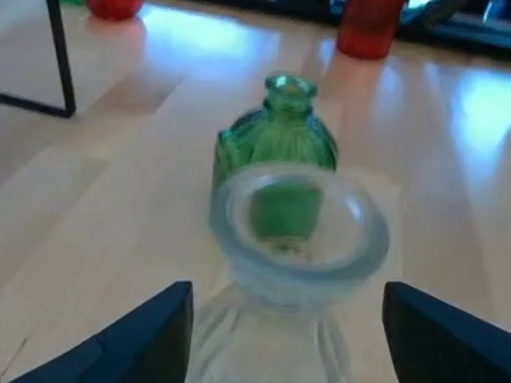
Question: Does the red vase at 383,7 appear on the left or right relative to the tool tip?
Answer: Right.

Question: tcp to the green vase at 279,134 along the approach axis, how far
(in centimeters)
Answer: About 12.4 cm.

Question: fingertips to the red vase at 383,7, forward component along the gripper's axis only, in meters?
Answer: About 0.388 m.

